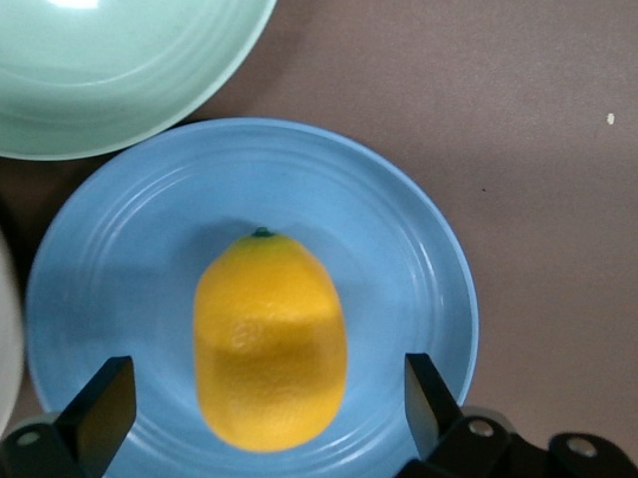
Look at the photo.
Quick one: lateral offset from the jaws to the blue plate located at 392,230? Approximately 5.2 centimetres right.
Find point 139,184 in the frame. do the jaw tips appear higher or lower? In the frame, the jaw tips appear lower than point 139,184.
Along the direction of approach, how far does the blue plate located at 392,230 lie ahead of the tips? 4.5 centimetres forward.
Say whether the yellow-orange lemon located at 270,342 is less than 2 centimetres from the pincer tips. Yep.
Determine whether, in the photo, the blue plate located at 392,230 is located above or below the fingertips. The blue plate located at 392,230 appears above the fingertips in the photo.
